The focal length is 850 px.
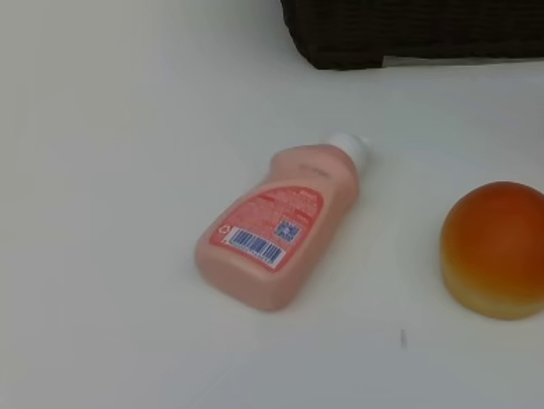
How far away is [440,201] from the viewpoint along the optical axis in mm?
485

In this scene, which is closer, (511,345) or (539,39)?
(511,345)

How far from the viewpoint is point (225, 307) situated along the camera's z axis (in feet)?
1.447

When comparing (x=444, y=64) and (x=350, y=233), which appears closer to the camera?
(x=350, y=233)

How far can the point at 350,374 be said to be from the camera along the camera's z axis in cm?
41.0

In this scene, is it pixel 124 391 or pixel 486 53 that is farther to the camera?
pixel 486 53

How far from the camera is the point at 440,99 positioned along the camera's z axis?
0.544m

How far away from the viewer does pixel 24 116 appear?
21.44 inches

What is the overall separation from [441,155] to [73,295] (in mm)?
227

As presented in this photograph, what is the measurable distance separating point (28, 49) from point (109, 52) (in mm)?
53

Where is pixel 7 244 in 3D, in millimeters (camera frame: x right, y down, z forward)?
(-142, 22, 475)

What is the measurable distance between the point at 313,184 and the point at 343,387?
11.1cm

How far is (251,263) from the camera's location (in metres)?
0.423

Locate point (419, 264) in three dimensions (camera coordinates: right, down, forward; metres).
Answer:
(0.080, 0.032, 0.454)

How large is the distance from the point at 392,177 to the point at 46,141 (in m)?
0.210

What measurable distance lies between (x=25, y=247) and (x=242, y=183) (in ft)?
0.405

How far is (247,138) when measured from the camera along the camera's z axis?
52.6 centimetres

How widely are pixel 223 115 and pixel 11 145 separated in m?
0.127

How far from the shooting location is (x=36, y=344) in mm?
431

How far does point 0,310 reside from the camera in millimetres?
446

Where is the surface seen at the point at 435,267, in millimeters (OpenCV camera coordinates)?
(89, 34, 453)
